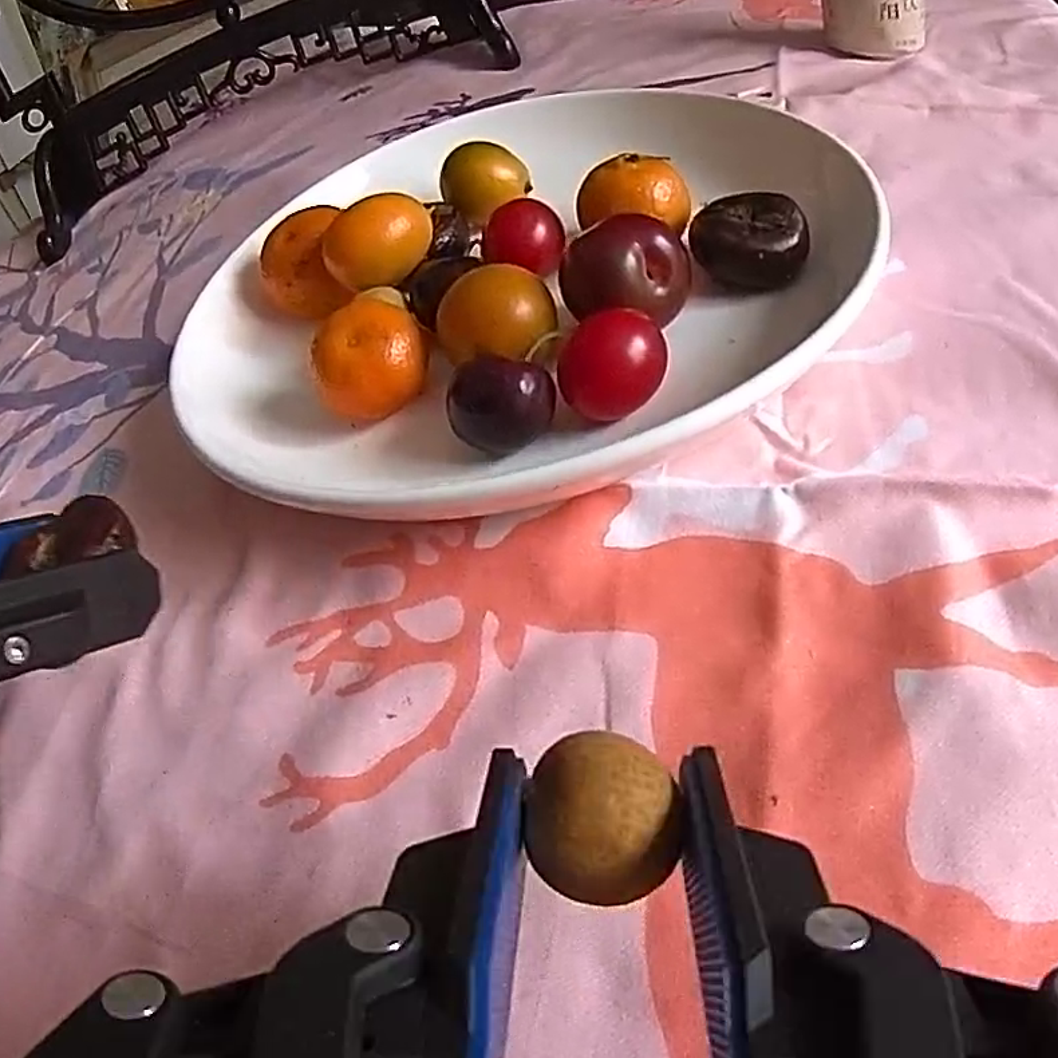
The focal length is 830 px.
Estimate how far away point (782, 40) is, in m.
0.444
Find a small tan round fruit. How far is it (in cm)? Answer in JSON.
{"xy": [599, 817], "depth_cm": 10.6}
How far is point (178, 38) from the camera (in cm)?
110.4
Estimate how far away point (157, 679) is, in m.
0.216
